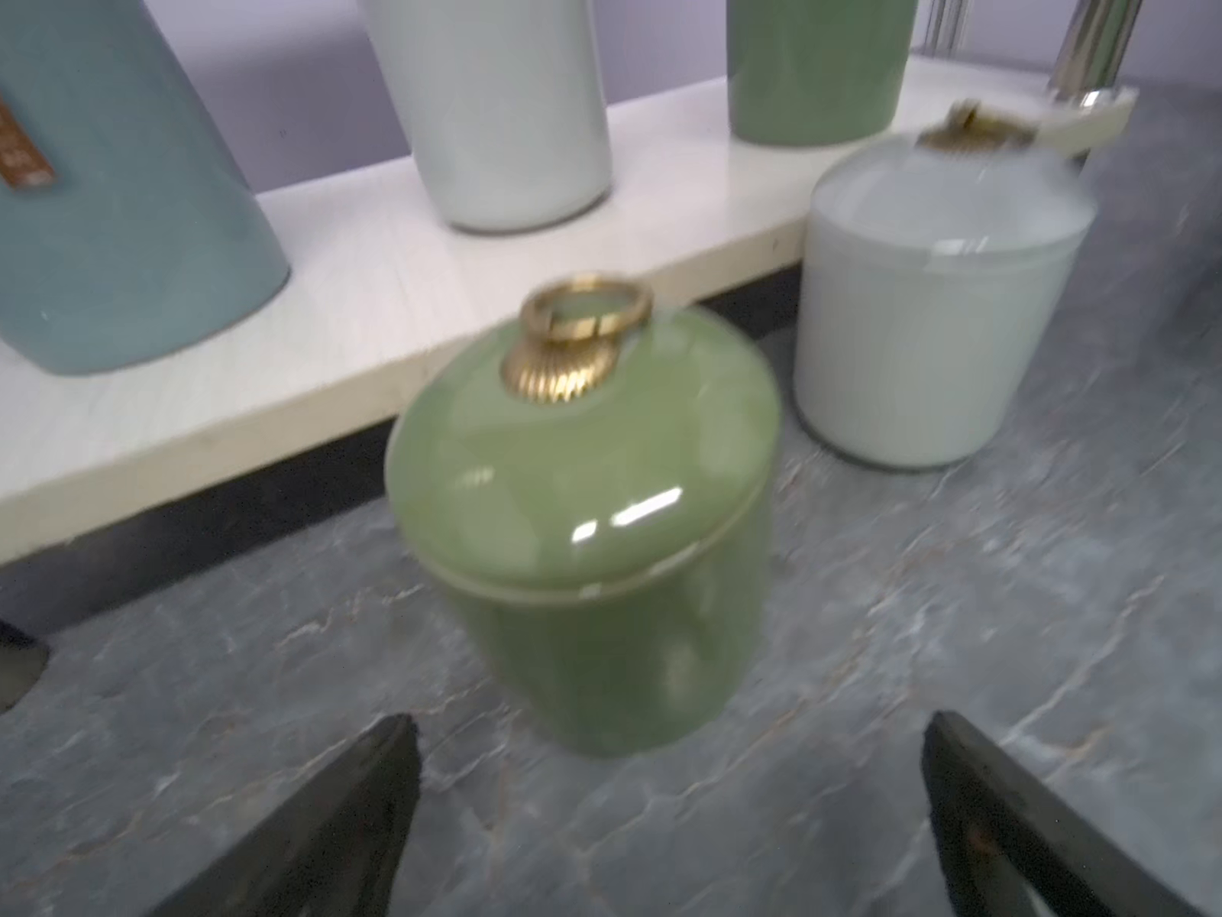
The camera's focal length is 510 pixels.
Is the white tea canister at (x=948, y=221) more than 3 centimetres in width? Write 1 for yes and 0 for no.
1

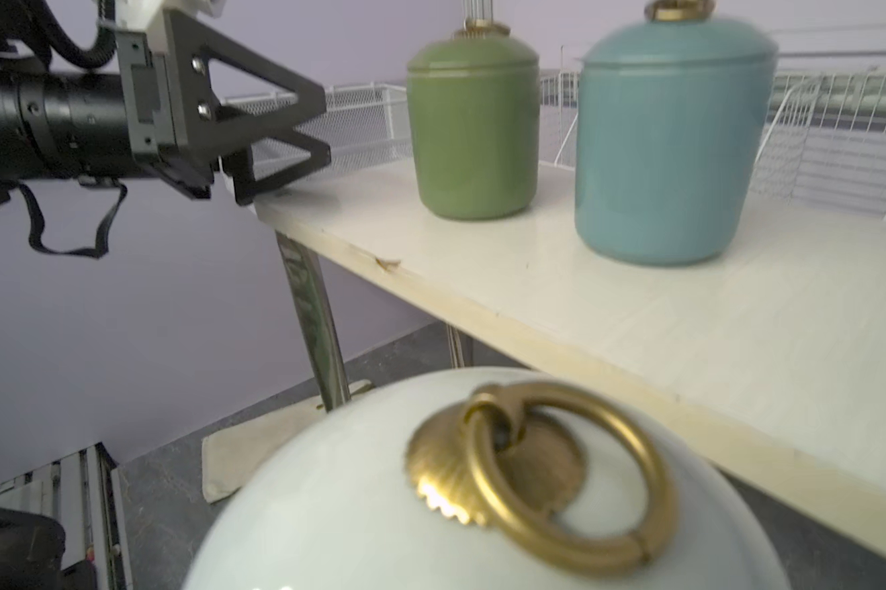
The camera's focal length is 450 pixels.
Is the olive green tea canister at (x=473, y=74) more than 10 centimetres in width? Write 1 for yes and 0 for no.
0

